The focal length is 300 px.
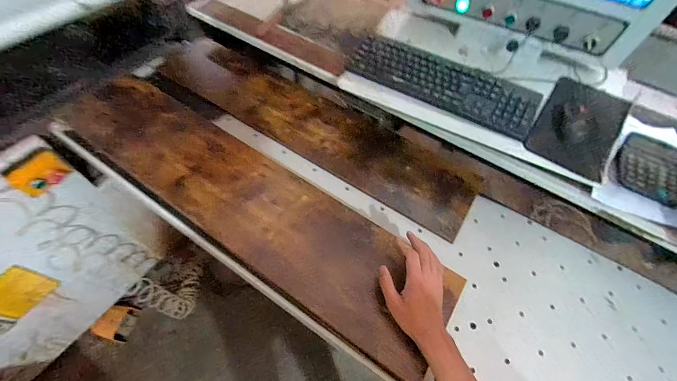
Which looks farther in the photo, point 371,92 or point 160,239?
point 160,239

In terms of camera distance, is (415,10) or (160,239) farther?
(160,239)

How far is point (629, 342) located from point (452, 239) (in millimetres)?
372

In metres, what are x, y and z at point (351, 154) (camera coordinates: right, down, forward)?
(0.035, -0.094, 0.799)

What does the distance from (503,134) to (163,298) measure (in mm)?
1337

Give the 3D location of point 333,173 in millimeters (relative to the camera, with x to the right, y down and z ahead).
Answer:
(-12, -43, 773)

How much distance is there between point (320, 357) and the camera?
1329mm

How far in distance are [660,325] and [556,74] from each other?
1.831 ft

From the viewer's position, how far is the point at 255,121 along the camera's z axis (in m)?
0.836

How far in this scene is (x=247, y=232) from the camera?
60.9cm

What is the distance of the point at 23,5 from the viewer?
23.21 inches

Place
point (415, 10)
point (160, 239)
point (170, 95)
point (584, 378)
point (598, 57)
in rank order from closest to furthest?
point (584, 378)
point (598, 57)
point (415, 10)
point (170, 95)
point (160, 239)

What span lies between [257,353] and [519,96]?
137.1cm

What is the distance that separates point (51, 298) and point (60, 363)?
387 millimetres

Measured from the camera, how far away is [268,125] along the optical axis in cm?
82.7

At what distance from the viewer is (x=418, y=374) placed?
491mm

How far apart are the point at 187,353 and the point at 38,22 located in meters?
1.278

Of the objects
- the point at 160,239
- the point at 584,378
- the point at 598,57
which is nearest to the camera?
the point at 584,378

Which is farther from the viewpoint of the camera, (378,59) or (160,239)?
(160,239)

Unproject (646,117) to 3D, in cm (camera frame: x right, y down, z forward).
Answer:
(70.8, -16.7, 69.4)

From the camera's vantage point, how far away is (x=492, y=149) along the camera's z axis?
652 mm

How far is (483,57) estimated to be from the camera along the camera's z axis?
2.406 ft

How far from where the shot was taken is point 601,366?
0.564 m
